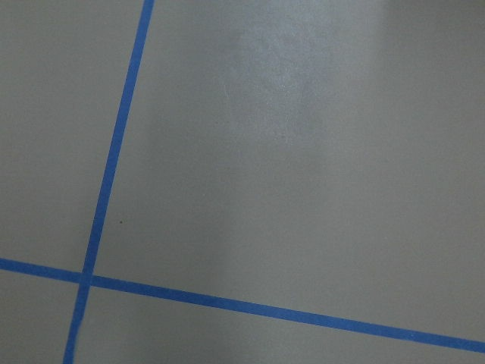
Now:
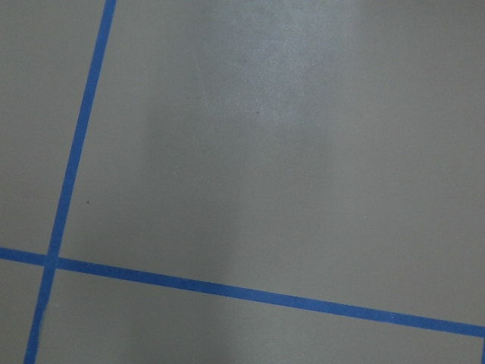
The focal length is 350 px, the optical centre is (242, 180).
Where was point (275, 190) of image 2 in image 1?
[300, 211]
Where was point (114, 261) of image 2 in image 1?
[145, 279]
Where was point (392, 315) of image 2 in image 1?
[412, 333]
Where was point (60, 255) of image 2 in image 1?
[94, 272]
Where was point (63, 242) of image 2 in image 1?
[97, 260]
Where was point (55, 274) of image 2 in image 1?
[90, 292]
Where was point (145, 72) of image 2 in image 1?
[175, 97]
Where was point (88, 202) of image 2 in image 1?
[121, 222]
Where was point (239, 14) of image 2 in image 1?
[265, 42]
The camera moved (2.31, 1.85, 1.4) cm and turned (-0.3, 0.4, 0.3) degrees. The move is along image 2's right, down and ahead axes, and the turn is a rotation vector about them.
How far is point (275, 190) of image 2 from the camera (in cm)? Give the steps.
In image 1: (300, 211)
Lens distortion: small
With the camera's turn undone = (300, 211) rotated by (0.3, -0.4, -0.3) degrees = (298, 209)
Parallax in x = 298 - 275 = 23 px
Pixels from centre = 298 - 242 = 56 px
Depth = (focal length × move right - pixels from centre × move ahead) / parallax = (350 × 2.31 - 56 × 1.4) / 23 = (808.5 - 78.4) / 23 = 730.1 / 23 = 31.7 cm
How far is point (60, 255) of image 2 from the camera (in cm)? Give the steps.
In image 1: (94, 272)
Lens distortion: small
With the camera's turn undone = (94, 272) rotated by (0.3, -0.4, -0.3) degrees = (92, 271)
Parallax in x = 92 - 60 = 32 px
Pixels from centre = 92 - 242 = -150 px
Depth = (focal length × move right - pixels from centre × move ahead) / parallax = (350 × 2.31 - (-150) × 1.4) / 32 = (808.5 - (-210)) / 32 = 1018.5 / 32 = 31.8 cm
